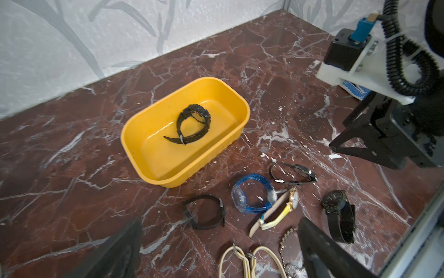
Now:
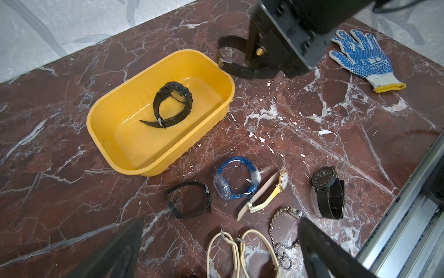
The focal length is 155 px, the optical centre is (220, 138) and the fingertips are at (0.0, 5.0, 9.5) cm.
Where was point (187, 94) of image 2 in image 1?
[207, 115]
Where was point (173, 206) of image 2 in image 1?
[190, 216]
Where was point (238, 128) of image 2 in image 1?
[251, 148]
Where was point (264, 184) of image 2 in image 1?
[275, 202]
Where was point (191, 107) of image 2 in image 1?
[209, 127]
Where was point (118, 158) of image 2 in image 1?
[144, 168]
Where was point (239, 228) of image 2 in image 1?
[250, 244]
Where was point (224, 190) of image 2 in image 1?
[240, 200]
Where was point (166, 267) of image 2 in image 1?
[180, 276]
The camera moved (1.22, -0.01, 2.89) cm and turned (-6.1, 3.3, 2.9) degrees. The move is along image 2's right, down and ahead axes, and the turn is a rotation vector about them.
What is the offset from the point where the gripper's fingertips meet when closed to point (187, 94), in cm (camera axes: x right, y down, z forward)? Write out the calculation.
Match in image 1: (207, 115)
Lens distortion: small
Corrected for the turn = (207, 115) rotated by (6.1, -3.3, -2.9) degrees = (196, 99)
Disparity in x = 196 - 187 = 9 px, too small to triangulate
Depth by eye ≈ 30.6 cm
Right of the camera ≈ -6.5 cm
Down from the camera ≈ -8.1 cm
From the fingertips = (right, down, depth) - fingertips = (-6.5, -8.1, 30.6) - (0.0, 5.0, 9.5) = (-6.5, -13.1, 21.1) cm
Between the fingers? no
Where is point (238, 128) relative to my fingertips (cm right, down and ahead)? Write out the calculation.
Match in image 1: (251, 148)
Lens distortion: small
Corrected for the turn = (251, 148) rotated by (6.1, -3.3, -2.9) degrees = (242, 130)
Disparity in x = 242 - 238 = 4 px, too small to triangulate
Depth by eye ≈ 32.7 cm
Right of the camera = (x - centre x) · depth / focal length = (238 - 220) · 32.7 / 155 = 3.8 cm
Down from the camera = (y - centre y) · depth / focal length = (128 - 138) · 32.7 / 155 = -2.1 cm
From the fingertips = (right, down, depth) - fingertips = (3.8, -2.1, 32.7) - (0.0, 5.0, 9.5) = (3.8, -7.1, 23.2) cm
Between the fingers? no
